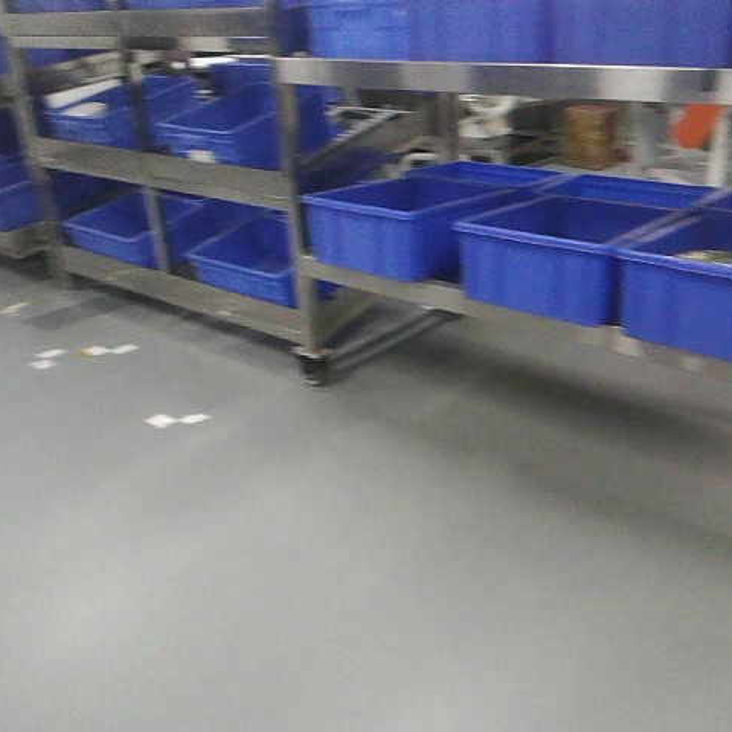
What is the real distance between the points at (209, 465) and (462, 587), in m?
0.736
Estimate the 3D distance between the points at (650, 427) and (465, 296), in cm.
62.3
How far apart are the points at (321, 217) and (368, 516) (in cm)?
74.6
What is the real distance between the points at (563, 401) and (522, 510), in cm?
52.3
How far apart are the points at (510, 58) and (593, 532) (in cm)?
98.4
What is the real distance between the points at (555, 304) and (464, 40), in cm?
58.6
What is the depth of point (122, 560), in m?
1.493
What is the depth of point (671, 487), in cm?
169.4
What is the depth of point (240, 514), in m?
1.630
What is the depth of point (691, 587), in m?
1.378
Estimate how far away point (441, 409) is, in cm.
205.8
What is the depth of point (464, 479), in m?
1.736
